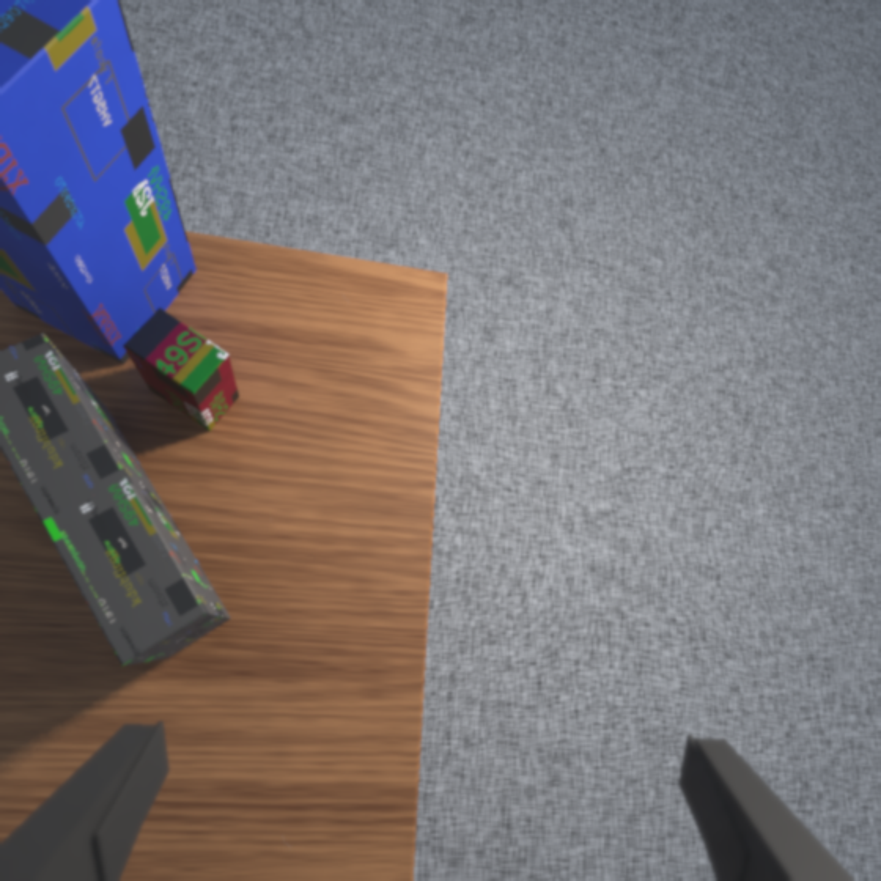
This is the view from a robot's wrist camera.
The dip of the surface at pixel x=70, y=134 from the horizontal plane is 90°.
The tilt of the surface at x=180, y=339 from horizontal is 0°.
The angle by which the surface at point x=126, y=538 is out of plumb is 90°.
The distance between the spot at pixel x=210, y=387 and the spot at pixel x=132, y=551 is 0.10m.
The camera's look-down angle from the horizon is 70°.
